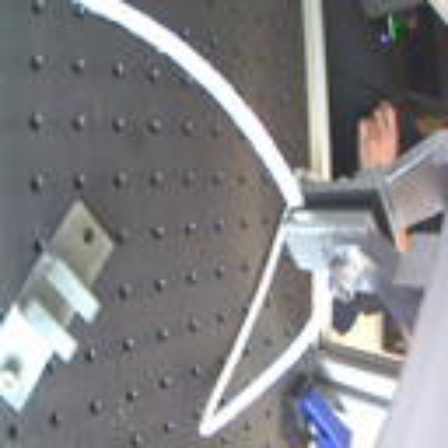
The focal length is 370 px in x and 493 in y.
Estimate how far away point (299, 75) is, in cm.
32.0
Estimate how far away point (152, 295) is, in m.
0.226
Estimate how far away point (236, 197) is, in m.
0.271
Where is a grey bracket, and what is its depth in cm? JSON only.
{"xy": [57, 288], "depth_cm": 16.7}
